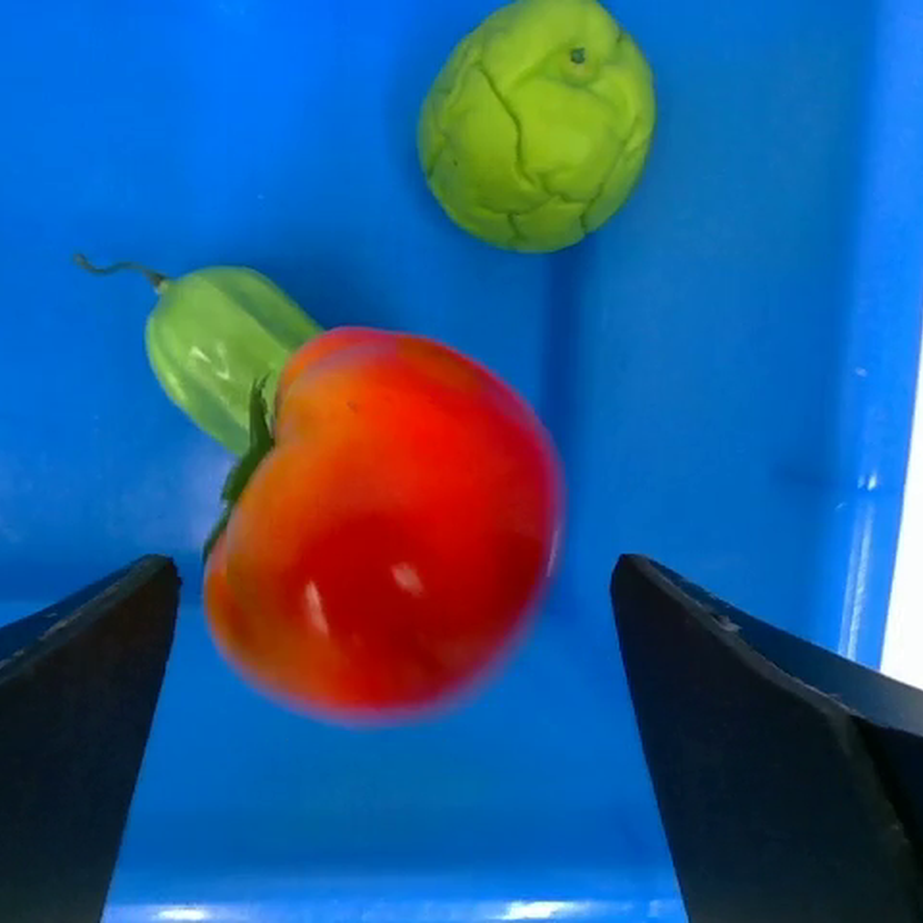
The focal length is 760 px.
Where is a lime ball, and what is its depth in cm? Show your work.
Location: (537, 116)
Opposite edges: (459, 44), (620, 204)
Size in pixels = √((620 - 459)² + (204 - 44)²) = 227 px
Actual size ≈ 6.2 cm
Distance = focal length · actual size / size in pixels = 760 · 6.2 / 227 = 20.8 cm
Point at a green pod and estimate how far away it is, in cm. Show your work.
Location: (225, 327)
Opposite edges: (150, 364), (240, 267)
Size in pixels = √((240 - 150)² + (364 - 267)²) = 132 px
Actual size ≈ 3.9 cm
Distance = focal length · actual size / size in pixels = 760 · 3.9 / 132 = 22.5 cm
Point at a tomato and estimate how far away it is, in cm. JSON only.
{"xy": [379, 562], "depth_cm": 14.8}
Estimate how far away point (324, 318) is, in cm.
25.7
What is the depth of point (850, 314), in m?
0.151
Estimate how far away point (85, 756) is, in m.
0.107
